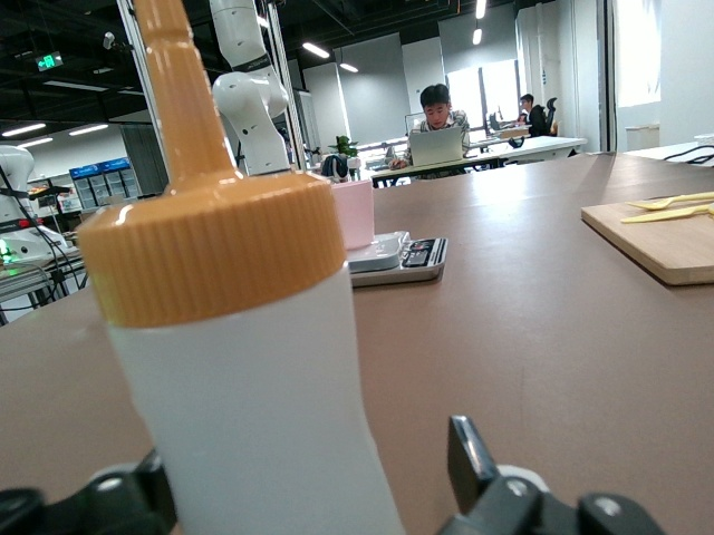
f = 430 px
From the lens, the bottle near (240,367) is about 77mm away.
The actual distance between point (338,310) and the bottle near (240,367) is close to 24mm.
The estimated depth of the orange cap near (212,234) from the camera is 71mm.
